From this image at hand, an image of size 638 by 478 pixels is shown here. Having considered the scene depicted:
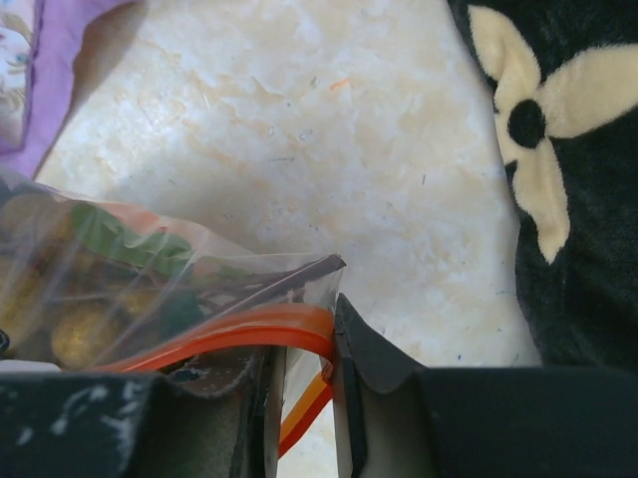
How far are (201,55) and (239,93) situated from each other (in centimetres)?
3.9

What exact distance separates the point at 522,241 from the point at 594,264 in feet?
0.163

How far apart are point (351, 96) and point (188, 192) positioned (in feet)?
0.449

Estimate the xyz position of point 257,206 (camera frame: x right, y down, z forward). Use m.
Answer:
(-0.044, -0.026, 0.283)

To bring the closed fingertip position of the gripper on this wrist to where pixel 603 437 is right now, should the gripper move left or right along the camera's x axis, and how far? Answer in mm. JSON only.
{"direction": "right", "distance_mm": 26}

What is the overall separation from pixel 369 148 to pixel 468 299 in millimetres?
131

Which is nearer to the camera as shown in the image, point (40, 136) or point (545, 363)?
point (545, 363)

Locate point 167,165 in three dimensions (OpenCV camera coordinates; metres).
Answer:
(-0.109, -0.055, 0.282)

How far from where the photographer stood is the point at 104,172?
282mm

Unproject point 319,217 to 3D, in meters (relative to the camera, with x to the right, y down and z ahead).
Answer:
(0.000, -0.018, 0.283)

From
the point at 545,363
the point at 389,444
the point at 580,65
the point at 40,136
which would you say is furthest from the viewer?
the point at 40,136

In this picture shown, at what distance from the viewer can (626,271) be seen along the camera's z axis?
0.191m

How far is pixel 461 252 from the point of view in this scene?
284 millimetres

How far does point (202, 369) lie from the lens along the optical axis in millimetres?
77

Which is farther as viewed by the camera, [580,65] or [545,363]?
[545,363]

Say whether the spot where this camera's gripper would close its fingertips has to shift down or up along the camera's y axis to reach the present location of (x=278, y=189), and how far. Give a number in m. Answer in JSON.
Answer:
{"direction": "up", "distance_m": 0.058}

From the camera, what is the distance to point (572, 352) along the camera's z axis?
0.732ft

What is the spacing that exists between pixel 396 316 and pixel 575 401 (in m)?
0.257

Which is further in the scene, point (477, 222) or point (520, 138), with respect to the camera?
point (477, 222)

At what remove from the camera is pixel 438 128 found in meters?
0.282

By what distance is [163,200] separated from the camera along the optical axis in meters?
0.283

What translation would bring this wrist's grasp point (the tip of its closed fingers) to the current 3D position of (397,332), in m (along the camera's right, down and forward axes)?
(0.061, 0.045, 0.136)

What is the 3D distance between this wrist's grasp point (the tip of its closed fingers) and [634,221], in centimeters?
15.8

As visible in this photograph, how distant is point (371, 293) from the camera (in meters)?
0.284

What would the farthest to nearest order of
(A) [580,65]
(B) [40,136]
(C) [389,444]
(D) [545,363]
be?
(B) [40,136], (D) [545,363], (A) [580,65], (C) [389,444]

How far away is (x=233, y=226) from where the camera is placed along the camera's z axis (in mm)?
283

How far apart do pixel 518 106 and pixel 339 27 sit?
137 mm
